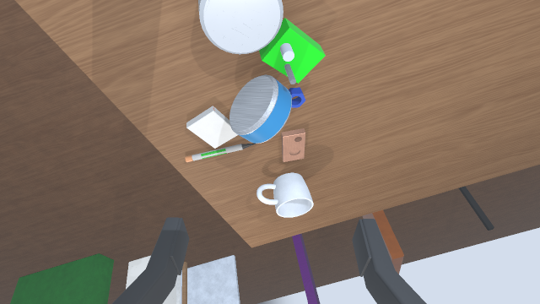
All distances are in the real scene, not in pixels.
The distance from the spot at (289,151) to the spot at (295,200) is 14.3 cm.
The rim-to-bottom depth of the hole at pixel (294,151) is 0.3 cm.
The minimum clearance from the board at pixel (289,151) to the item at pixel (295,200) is 5.0 cm.
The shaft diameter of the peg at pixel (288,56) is 1.3 cm.
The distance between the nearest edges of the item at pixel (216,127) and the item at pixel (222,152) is 1.2 cm.
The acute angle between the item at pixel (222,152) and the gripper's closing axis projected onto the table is 8°.
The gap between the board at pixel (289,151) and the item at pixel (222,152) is 4.4 cm.
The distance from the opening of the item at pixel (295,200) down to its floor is 5.8 cm.
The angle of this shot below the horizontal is 39°.
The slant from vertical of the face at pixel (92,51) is 90°.
